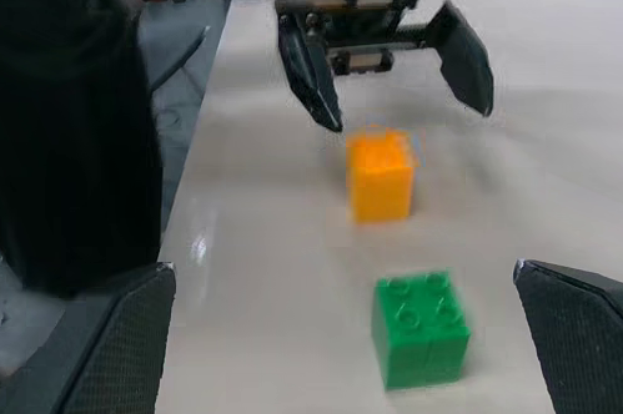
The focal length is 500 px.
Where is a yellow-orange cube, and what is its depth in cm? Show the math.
Pixel: (382, 163)
Opposite edges: (381, 132), (381, 220)
Size in pixels = 220 - 132 = 88 px
Physical size ≈ 4.6 cm
Depth = focal length · physical size / size in pixels = 500 · 4.6 / 88 = 26.1 cm
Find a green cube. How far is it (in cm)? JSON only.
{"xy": [421, 333], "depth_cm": 17.8}
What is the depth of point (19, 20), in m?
0.281
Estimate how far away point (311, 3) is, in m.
0.250
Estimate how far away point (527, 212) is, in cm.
26.2
